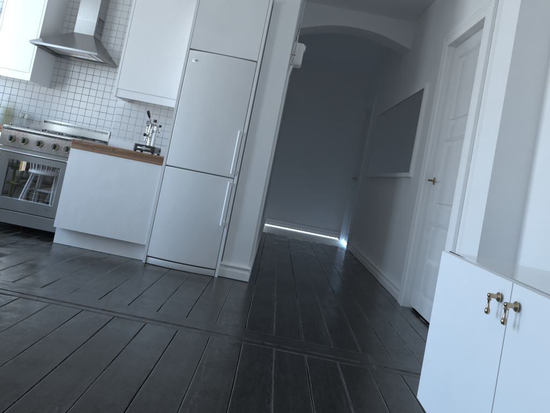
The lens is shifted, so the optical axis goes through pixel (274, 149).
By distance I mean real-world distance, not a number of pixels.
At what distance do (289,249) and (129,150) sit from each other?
2951 mm

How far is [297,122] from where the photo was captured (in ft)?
29.0

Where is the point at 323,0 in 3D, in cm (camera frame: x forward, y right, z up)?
(575, 59, 181)

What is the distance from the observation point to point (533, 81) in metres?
2.51

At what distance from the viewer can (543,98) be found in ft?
8.22

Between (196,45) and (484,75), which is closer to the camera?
(484,75)

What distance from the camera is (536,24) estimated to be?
253 cm

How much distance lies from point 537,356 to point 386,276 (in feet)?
12.3

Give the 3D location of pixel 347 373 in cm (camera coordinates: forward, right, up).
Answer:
(238, 37, -112)

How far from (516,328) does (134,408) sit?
4.24 ft

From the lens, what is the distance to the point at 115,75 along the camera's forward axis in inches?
189

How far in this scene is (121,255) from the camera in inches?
155

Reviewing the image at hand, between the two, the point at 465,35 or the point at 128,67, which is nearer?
the point at 465,35

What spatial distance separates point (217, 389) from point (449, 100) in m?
3.18

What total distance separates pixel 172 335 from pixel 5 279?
1.14m

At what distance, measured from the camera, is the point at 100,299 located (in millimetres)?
2762

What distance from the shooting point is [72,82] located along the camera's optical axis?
15.8 ft

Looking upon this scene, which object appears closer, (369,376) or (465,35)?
(369,376)

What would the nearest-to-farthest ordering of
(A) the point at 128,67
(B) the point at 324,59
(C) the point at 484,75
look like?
1. (C) the point at 484,75
2. (A) the point at 128,67
3. (B) the point at 324,59

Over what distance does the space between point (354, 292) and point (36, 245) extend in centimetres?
274

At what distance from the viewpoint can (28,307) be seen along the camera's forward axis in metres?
2.42

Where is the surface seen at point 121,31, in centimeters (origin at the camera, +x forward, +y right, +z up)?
(484, -157, 121)

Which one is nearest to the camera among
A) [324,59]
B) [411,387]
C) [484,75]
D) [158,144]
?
[411,387]
